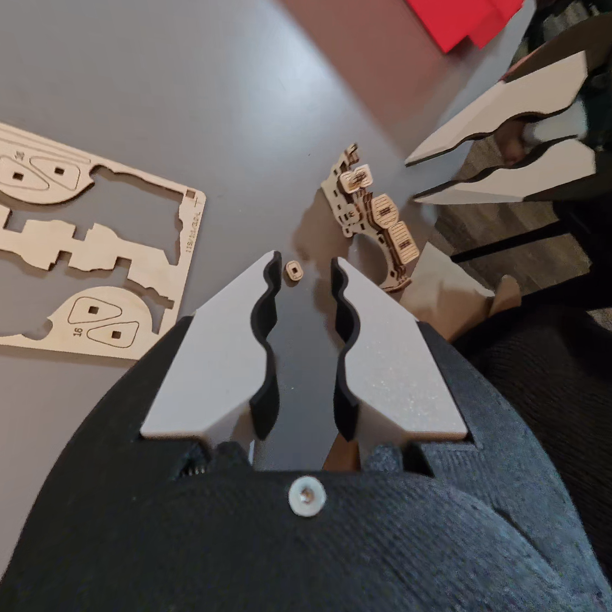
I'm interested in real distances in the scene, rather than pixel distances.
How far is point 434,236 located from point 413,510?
1414 millimetres

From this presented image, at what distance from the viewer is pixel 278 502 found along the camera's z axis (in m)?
0.051

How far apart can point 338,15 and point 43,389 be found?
31.0 cm

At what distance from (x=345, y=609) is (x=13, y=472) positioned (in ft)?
0.476

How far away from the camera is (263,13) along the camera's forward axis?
196mm

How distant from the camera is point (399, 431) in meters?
0.065

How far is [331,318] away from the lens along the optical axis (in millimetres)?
193

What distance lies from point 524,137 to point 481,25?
0.120 m

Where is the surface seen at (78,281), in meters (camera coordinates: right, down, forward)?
(-0.101, -0.012, 0.138)

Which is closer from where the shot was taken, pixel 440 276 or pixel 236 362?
pixel 236 362

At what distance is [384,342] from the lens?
0.087 meters

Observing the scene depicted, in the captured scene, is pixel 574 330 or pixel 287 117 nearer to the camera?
pixel 287 117

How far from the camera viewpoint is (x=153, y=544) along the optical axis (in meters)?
0.048

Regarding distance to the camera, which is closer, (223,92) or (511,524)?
(511,524)

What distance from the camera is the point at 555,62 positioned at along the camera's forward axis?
157 millimetres

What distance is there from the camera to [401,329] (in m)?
0.091

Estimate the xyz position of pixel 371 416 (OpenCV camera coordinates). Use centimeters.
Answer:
(1.5, 2.5, 6.9)
